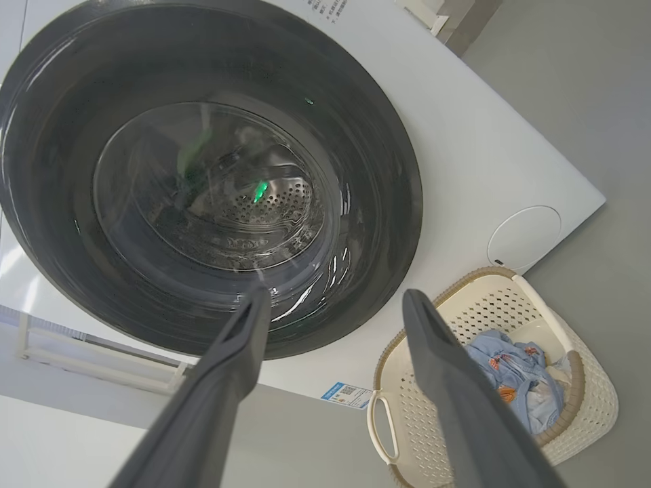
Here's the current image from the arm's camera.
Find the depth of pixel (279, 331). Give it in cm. 48.4 cm
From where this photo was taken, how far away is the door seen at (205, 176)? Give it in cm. 42.4 cm
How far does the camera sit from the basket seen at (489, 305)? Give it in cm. 46.9 cm
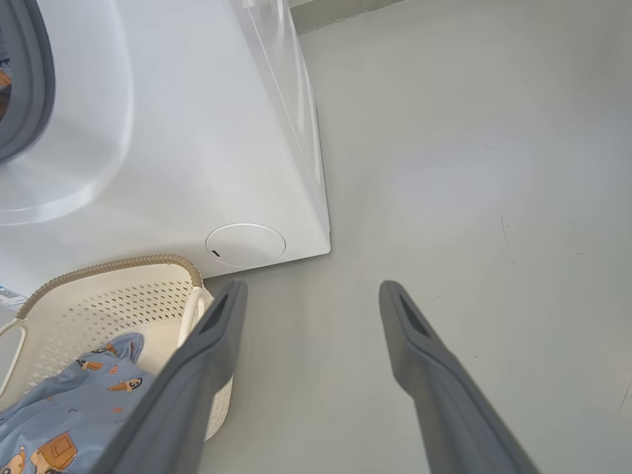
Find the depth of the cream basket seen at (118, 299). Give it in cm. 46.2 cm
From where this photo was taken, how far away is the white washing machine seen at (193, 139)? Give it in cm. 29.3 cm
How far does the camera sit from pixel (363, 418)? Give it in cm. 36.1 cm
